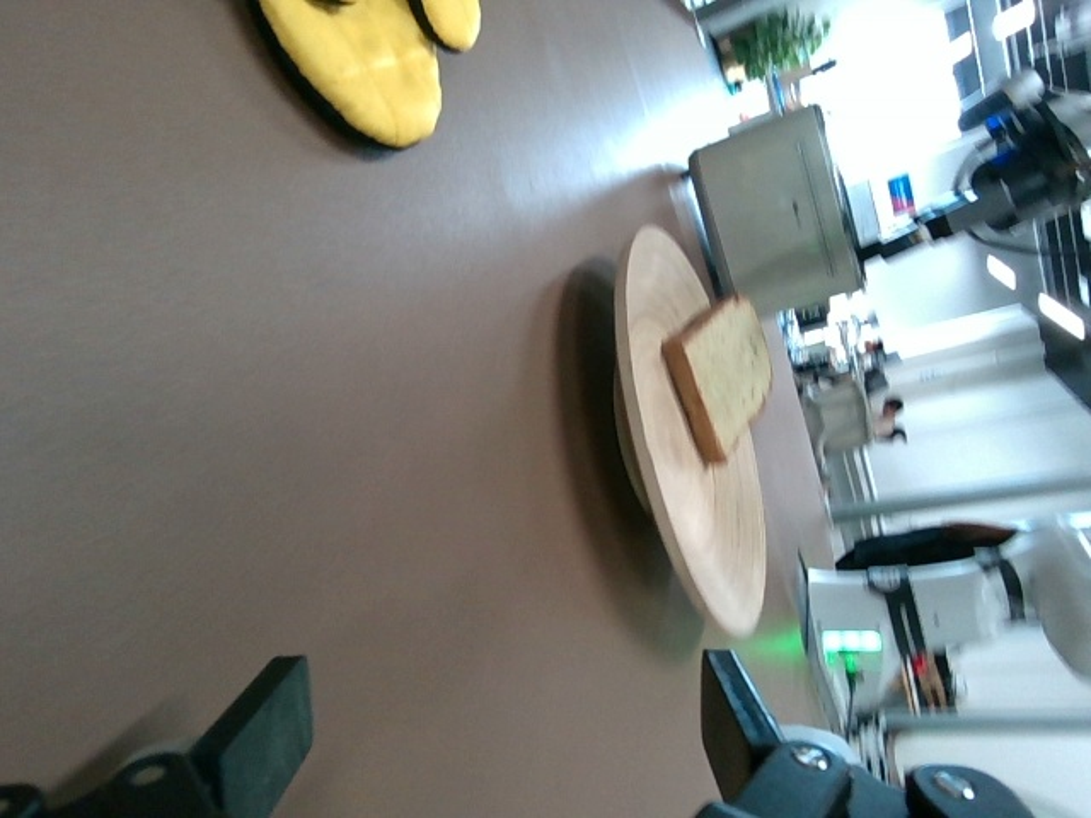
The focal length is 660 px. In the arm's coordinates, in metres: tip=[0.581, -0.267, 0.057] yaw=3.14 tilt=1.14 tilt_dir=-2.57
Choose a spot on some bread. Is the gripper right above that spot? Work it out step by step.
Bread: pixel (718, 358)
Going straight down, the gripper lands at: (330, 675)
Error right in the picture ≈ 0.344 m
Error up in the picture ≈ 0.260 m
Picture right, in the arm's axes = (cos(yaw), sin(yaw)) = (cos(3.14), sin(3.14)) = (-1.000, 0.002)
Picture up, in the arm's axes = (-sin(yaw), cos(yaw)) = (-0.002, -1.000)
Move = error right · picture right + error up · picture up = 0.344 · (-1.000, 0.002) + 0.260 · (-0.002, -1.000) = (-0.345, -0.259) m
Target = tip + move = (0.581, -0.267) + (-0.345, -0.259) = (0.236, -0.526) m
Length of the move = √((-0.345)² + (-0.259)²) = 0.431 m
Lined up (within 0.02 m)? 0.431 ≥ 0.02, so no
